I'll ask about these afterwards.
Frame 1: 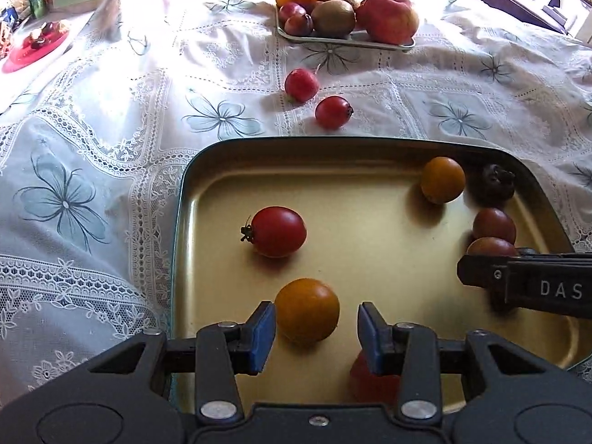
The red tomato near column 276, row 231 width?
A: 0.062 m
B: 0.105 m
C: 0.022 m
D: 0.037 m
D
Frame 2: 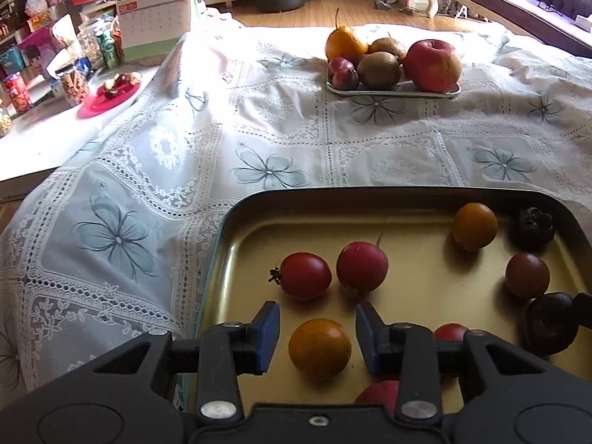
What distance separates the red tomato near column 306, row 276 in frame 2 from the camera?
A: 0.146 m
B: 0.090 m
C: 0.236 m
C
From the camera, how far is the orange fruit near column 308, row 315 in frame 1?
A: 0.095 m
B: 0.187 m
B
